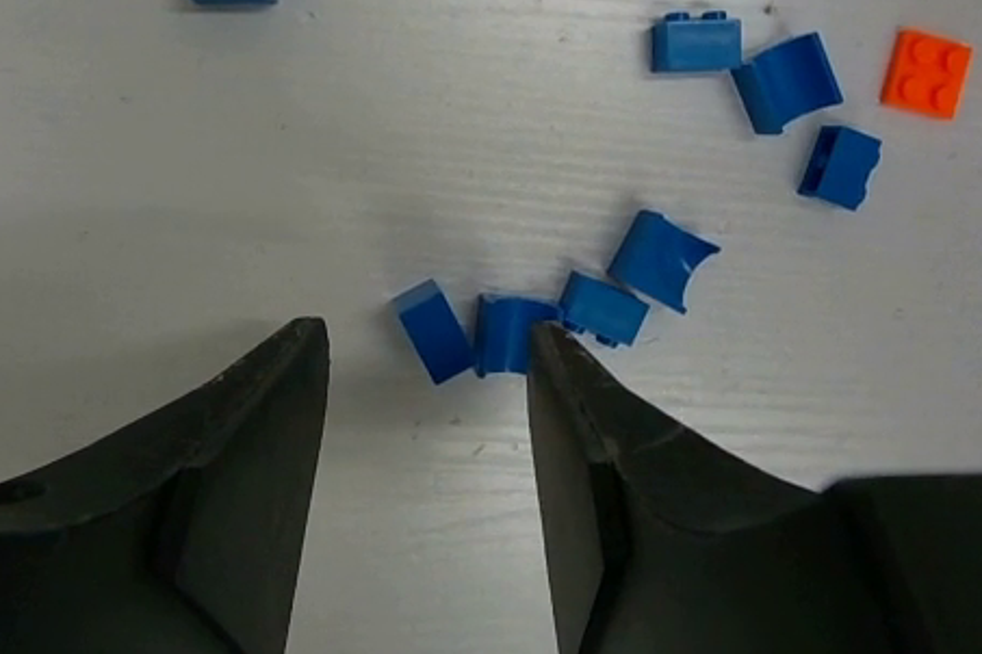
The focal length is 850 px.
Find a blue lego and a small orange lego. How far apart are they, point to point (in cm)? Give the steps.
Blue lego: at (844, 159), depth ≈ 17.5 cm
Small orange lego: at (926, 76), depth ≈ 17.9 cm
Gap across the image ≈ 2.7 cm
Depth gap = 17.9 - 17.5 = 0.4 cm
Total distance = √(gap across the image² + depth gap²) = √(2.7² + 0.4²) = 2.7 cm
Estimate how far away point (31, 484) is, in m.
0.078
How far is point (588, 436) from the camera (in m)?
0.092
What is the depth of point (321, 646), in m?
0.180
